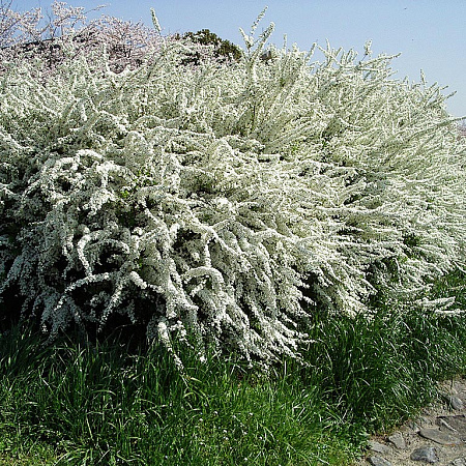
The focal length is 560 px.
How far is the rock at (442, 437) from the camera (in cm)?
349.3
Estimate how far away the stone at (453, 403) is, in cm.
391.2
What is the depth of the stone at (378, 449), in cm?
326.1
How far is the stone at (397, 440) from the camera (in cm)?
337.7
